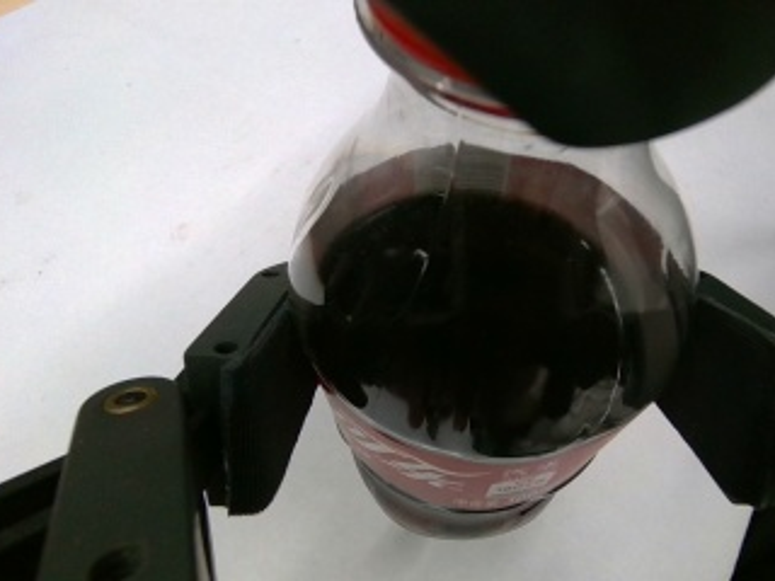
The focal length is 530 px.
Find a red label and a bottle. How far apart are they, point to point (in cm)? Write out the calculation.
Red label: at (456, 482), depth: about 8.6 cm
Bottle: at (492, 269), depth: about 6.9 cm
Gap in the image plane: about 3.5 cm
Depth gap = 8.6 - 6.9 = 1.7 cm
Total distance = sqrt(gap in the image plane^2 + depth gap^2) = sqrt(3.5^2 + 1.7^2) = 3.9 cm
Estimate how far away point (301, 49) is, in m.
0.334
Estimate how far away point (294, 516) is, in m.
0.193
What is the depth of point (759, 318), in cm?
8.1
